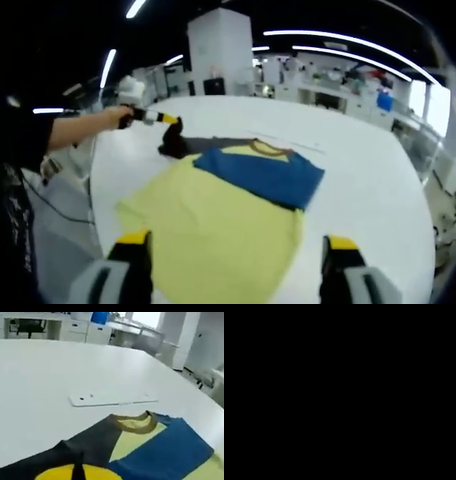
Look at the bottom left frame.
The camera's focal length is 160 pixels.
| measured distance the flat white strip at (114, 398) to the point at (17, 436) | 0.282 metres |
| further back: the flat white strip at (114, 398) or the point at (17, 436) | the flat white strip at (114, 398) |
| distance the point at (109, 373) to the point at (28, 373) | 0.301 metres |
